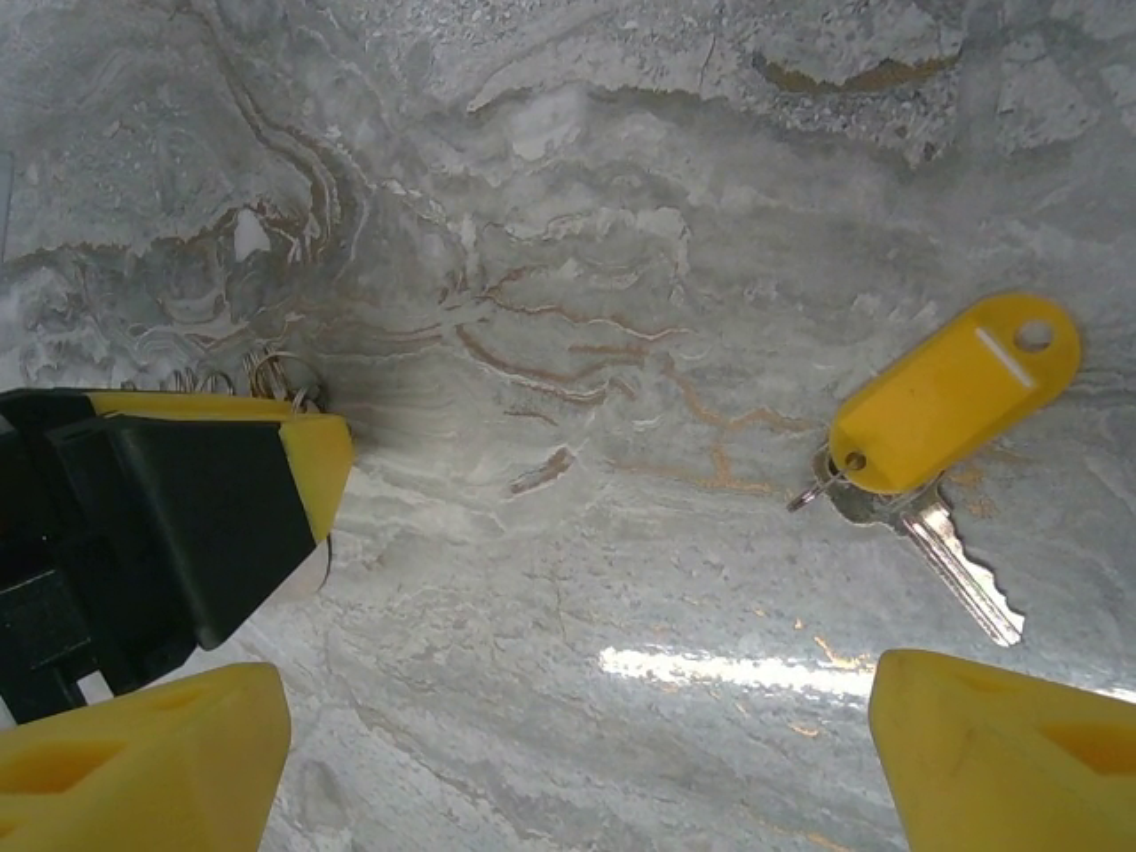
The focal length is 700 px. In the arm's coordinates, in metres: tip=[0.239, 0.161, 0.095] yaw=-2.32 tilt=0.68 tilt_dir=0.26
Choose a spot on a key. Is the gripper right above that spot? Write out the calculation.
Key: pixel (916, 515)
Where the gripper would land: (775, 546)
Offset right in the image ≈ 0.030 m
Offset up in the image ≈ 0.010 m
Image right, in the arm's axes = (cos(yaw), sin(yaw)) = (cos(-2.32), sin(-2.32)) = (-0.681, -0.732)
Image up, in the arm's axes = (-sin(yaw), cos(yaw)) = (0.732, -0.681)
Move = offset right × image right + offset up × image up = 0.030 × (-0.681, -0.732) + 0.010 × (0.732, -0.681) = (-0.013, -0.029) m
New position = tip + move = (0.239, 0.161) + (-0.013, -0.029) = (0.226, 0.132) m
Length of the move = √((-0.013)² + (-0.029)²) = 0.032 m
Lined up (within 0.02 m)? 0.032 ≥ 0.02, so no
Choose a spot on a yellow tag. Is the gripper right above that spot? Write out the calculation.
Yellow tag: pixel (1003, 359)
Where the gripper would land: (775, 546)
Offset right in the image ≈ 0.045 m
Offset up in the image ≈ 0.043 m
Image right, in the arm's axes = (cos(yaw), sin(yaw)) = (cos(-2.32), sin(-2.32)) = (-0.681, -0.732)
Image up, in the arm's axes = (-sin(yaw), cos(yaw)) = (0.732, -0.681)
Move = offset right × image right + offset up × image up = 0.045 × (-0.681, -0.732) + 0.043 × (0.732, -0.681) = (0.001, -0.062) m
New position = tip + move = (0.239, 0.161) + (0.001, -0.062) = (0.240, 0.099) m
Length of the move = √(0.001² + (-0.062)²) = 0.062 m
Lined up (within 0.02 m)? 0.062 ≥ 0.02, so no
